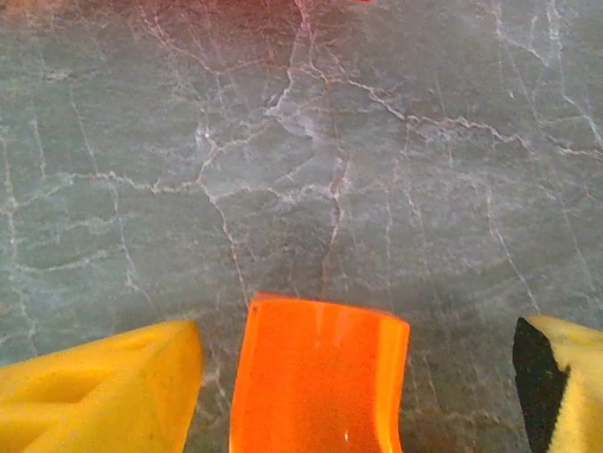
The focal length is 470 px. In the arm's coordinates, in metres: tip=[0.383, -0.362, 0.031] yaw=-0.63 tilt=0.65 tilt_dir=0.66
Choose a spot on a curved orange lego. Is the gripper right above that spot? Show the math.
Curved orange lego: at (320, 375)
Where the gripper would land: (352, 340)
Error right in the picture: about -0.006 m
Error up in the picture: about -0.007 m
Picture right, in the arm's axes = (cos(yaw), sin(yaw)) = (cos(-0.63), sin(-0.63)) = (0.808, -0.589)
Picture up, in the arm's axes = (-sin(yaw), cos(yaw)) = (0.589, 0.808)
Move = error right * picture right + error up * picture up = -0.006 * (0.808, -0.589) + (-0.007) * (0.589, 0.808) = (-0.009, -0.002) m
New position = tip + move = (0.383, -0.362) + (-0.009, -0.002) = (0.374, -0.364) m
Length of the move = sqrt((-0.009)^2 + (-0.002)^2) = 0.009 m
Lined up (within 0.02 m)? 0.009 < 0.02, so yes
